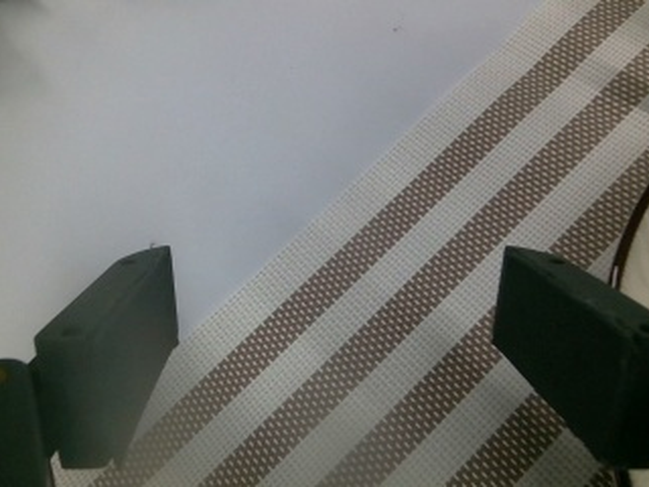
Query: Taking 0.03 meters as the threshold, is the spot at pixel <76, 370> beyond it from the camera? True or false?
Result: true
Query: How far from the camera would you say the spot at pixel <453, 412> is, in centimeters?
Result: 12.6 centimeters
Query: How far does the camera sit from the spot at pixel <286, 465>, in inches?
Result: 5.0 inches
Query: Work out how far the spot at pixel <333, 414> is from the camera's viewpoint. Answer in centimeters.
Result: 13.0 centimeters
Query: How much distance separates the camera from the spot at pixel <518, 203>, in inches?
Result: 5.7 inches
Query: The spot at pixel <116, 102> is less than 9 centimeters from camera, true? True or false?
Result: false
